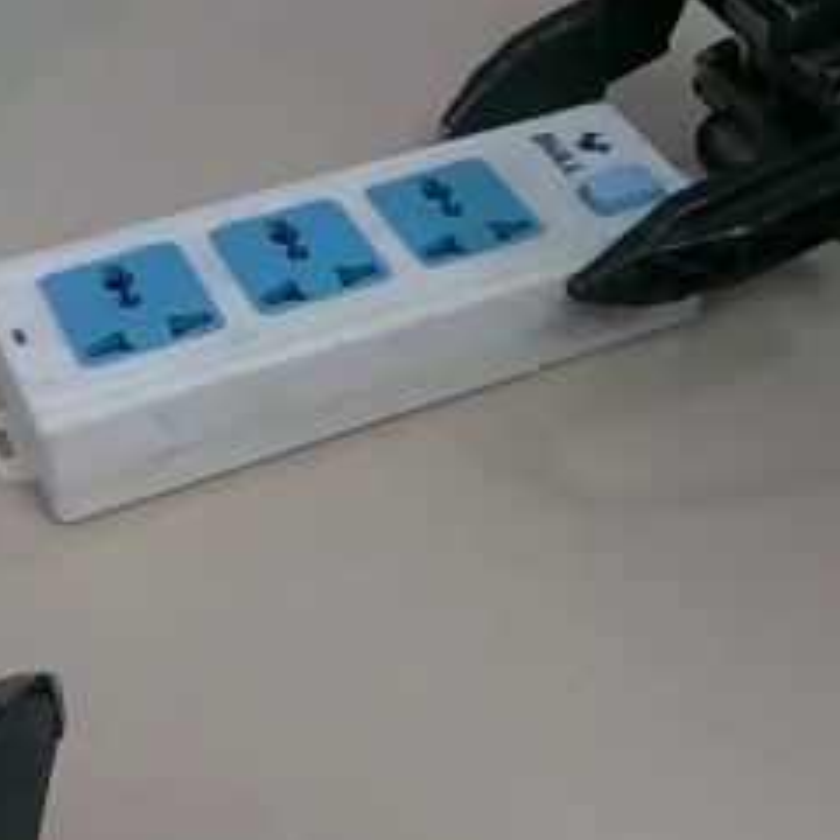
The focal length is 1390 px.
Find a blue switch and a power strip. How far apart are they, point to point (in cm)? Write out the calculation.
Blue switch: pixel (617, 190), depth: about 33.8 cm
Power strip: pixel (166, 355), depth: about 30.1 cm
Offset in the image plane: about 11.5 cm
Depth offset = 33.8 - 30.1 = 3.7 cm
Straight-line distance = sqrt(offset in the image plane^2 + depth offset^2) = sqrt(11.5^2 + 3.7^2) = 12.1 cm
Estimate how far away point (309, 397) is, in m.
0.314
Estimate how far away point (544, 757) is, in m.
0.279
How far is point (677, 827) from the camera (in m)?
0.271
